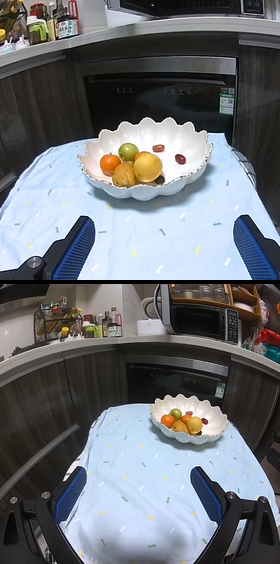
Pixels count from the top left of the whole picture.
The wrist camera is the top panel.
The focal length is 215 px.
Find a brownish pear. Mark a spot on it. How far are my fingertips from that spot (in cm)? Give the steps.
Where the fingertips would meet: pixel (165, 218), depth ≈ 12.9 cm
Brownish pear: pixel (125, 175), depth ≈ 41.3 cm
Ahead = object depth - fingertip depth = 41.3 - 12.9 = 28.4 cm
Right of the fingertips ≈ -7.5 cm
Down from the fingertips ≈ -0.7 cm
Straight-line distance = sqrt(ahead^2 + right^2 + down^2) = sqrt(28.4^2 + (-7.5)^2 + (-0.7)^2) = 29.4 cm
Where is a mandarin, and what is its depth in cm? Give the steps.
Location: (110, 164)
Opposite edges: (102, 172), (114, 155)
Size in the image = sqrt((114 - 102)^2 + (172 - 155)^2) = 21 px
True size ≈ 4.6 cm
Depth = focal length * true size / size in the image = 215 * 4.6 / 21 = 47.1 cm
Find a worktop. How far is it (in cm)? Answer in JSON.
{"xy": [161, 268], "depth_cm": 27.7}
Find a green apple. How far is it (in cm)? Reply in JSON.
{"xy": [128, 151], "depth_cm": 48.1}
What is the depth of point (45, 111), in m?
0.70
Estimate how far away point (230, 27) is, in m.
0.46
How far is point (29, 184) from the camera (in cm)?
45.5
